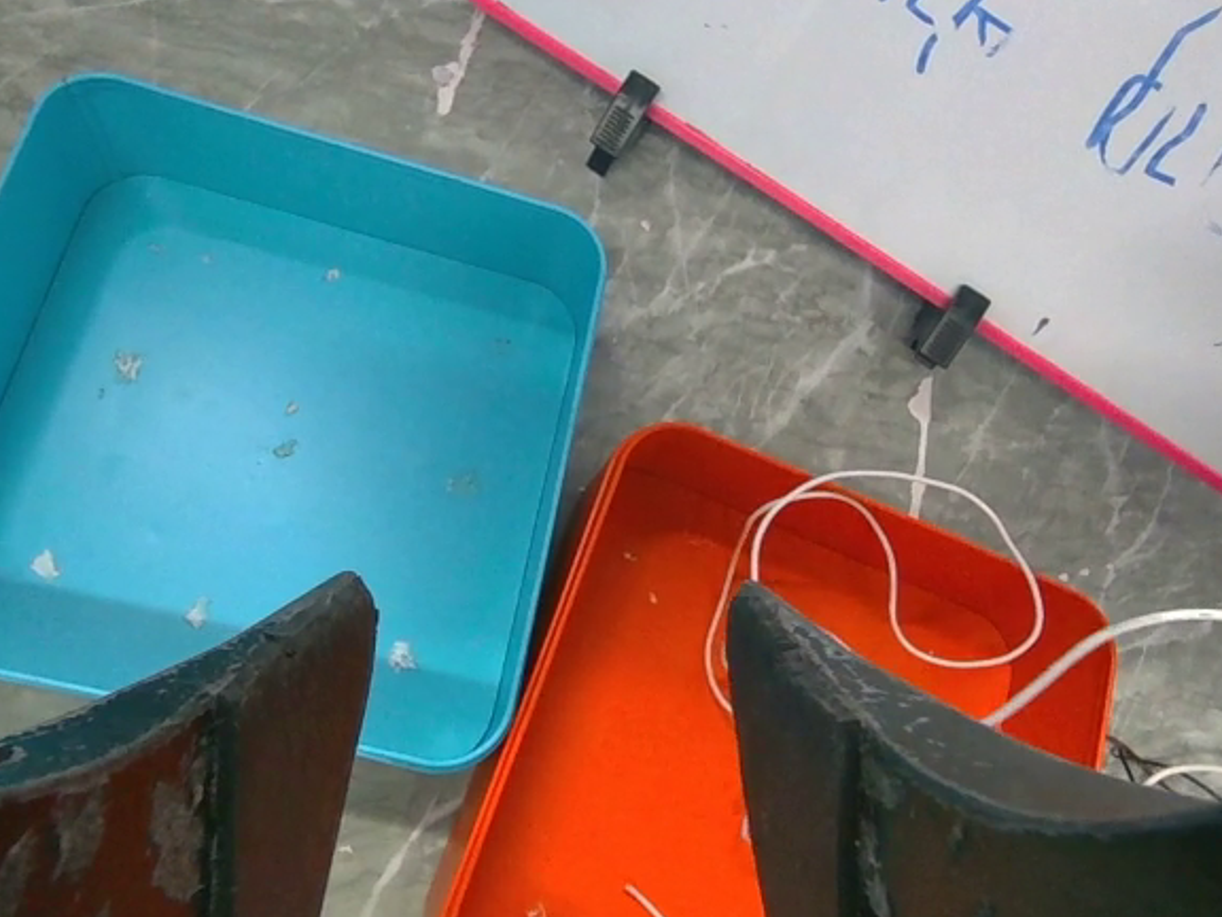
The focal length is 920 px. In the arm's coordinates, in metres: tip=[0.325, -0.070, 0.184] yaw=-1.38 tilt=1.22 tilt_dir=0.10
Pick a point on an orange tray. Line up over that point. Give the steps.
Orange tray: pixel (603, 809)
Going straight down, the gripper lands at: (446, 693)
Gap right in the picture ~ 0.055 m
Gap up in the picture ~ -0.037 m
Picture right, in the arm's axes = (cos(yaw), sin(yaw)) = (cos(-1.38), sin(-1.38)) = (0.190, -0.982)
Picture up, in the arm's axes = (-sin(yaw), cos(yaw)) = (0.982, 0.190)
Move = gap right * picture right + gap up * picture up = 0.055 * (0.190, -0.982) + (-0.037) * (0.982, 0.190) = (-0.026, -0.061) m
Target = tip + move = (0.325, -0.070) + (-0.026, -0.061) = (0.299, -0.131) m
Distance to move = sqrt((-0.026)**2 + (-0.061)**2) = 0.066 m
Lined up already (within 0.02 m)? 0.066 >= 0.02, so no
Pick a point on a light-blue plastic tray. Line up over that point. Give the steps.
Light-blue plastic tray: pixel (240, 395)
Going straight down, the gripper lands at: (446, 693)
Gap right in the picture ~ -0.078 m
Gap up in the picture ~ 0.100 m
Picture right, in the arm's axes = (cos(yaw), sin(yaw)) = (cos(-1.38), sin(-1.38)) = (0.190, -0.982)
Picture up, in the arm's axes = (-sin(yaw), cos(yaw)) = (0.982, 0.190)
Move = gap right * picture right + gap up * picture up = -0.078 * (0.190, -0.982) + 0.100 * (0.982, 0.190) = (0.083, 0.096) m
Target = tip + move = (0.325, -0.070) + (0.083, 0.096) = (0.408, 0.026) m
Distance to move = sqrt(0.083**2 + 0.096**2) = 0.127 m
Lined up already (within 0.02 m)? 0.127 >= 0.02, so no
